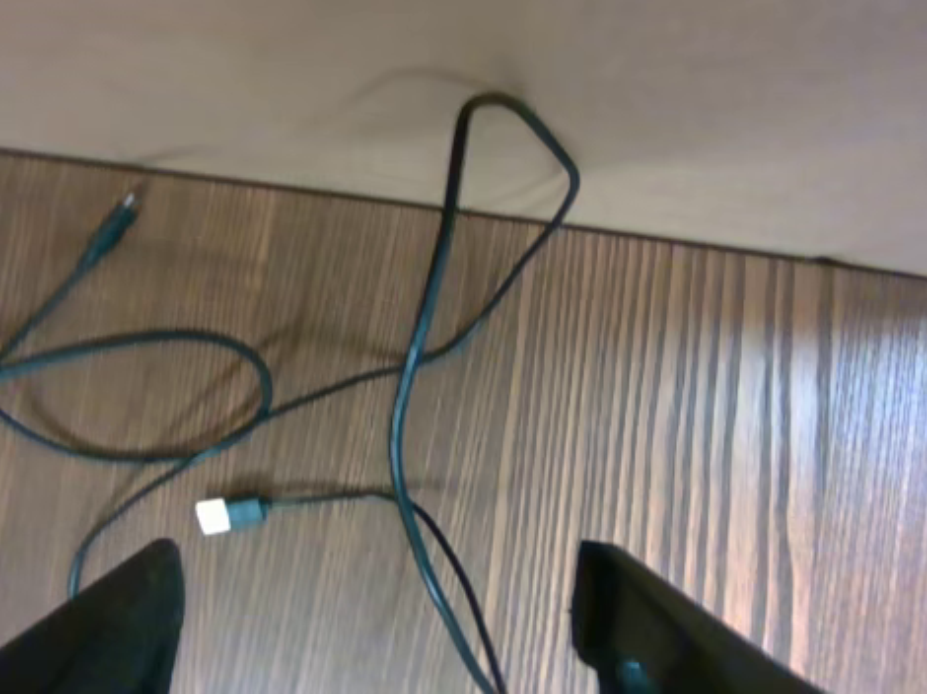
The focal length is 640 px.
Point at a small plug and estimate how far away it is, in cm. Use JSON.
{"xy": [121, 219], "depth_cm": 29.8}
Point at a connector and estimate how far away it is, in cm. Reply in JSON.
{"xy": [225, 515], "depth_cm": 28.5}
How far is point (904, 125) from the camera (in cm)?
16.5
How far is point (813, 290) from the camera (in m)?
0.298
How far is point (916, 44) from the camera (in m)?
0.132
